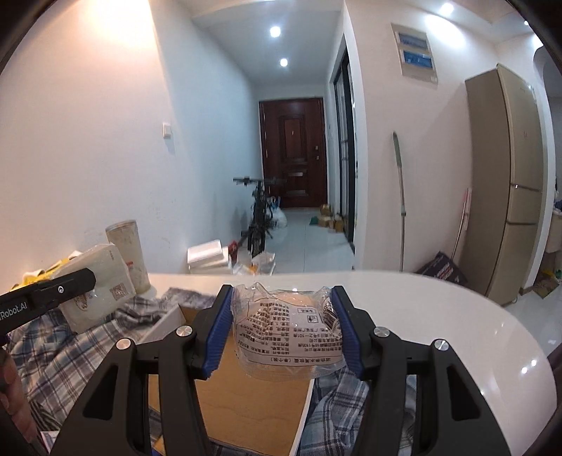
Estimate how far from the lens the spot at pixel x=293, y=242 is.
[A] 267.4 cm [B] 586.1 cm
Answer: A
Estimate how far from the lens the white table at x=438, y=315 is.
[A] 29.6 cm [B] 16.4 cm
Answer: A
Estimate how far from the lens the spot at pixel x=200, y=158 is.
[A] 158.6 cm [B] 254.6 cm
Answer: A
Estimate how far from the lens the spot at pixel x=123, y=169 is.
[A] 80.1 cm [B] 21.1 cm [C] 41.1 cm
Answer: A
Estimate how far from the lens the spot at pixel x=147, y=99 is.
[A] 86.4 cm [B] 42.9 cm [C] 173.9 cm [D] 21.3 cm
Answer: A
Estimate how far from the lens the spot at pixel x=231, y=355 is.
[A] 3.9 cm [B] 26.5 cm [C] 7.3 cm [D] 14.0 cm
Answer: B
